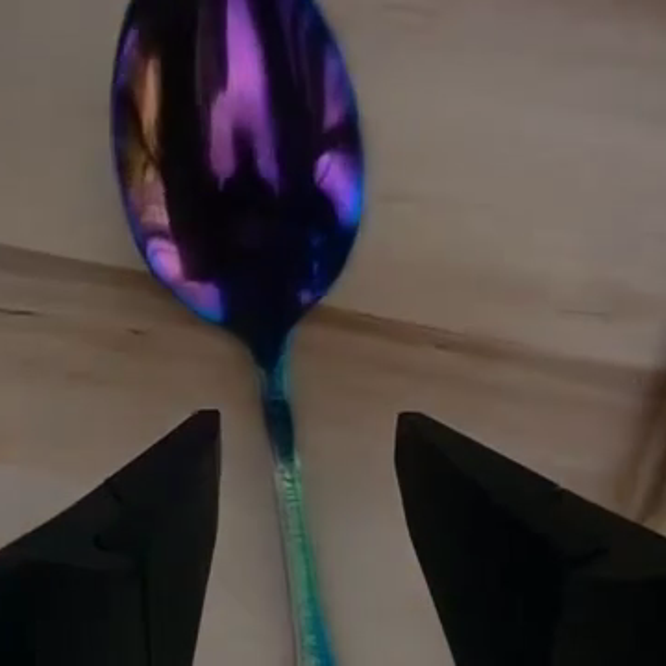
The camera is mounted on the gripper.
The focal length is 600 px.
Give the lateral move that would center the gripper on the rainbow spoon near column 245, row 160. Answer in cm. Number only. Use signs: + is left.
1.3
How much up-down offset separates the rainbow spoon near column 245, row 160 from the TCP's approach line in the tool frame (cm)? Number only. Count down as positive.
-4.9
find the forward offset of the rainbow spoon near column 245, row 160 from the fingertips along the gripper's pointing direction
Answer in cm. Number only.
1.5
